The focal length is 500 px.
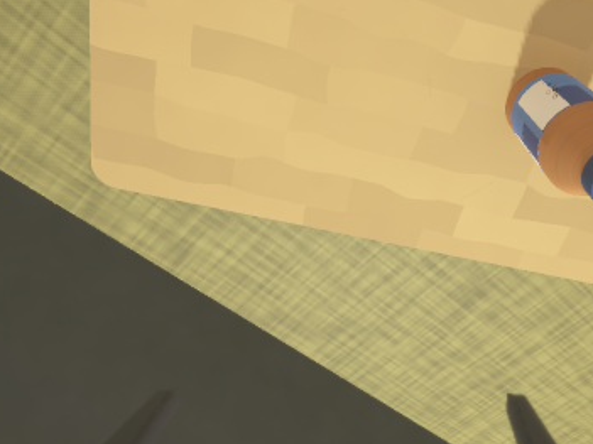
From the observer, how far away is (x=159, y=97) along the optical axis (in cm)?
34.1

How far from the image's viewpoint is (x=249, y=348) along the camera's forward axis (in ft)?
2.45

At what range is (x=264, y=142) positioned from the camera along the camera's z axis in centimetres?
34.9

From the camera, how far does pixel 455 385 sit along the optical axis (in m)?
0.46

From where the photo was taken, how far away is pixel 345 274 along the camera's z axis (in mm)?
404

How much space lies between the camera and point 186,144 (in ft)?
1.17
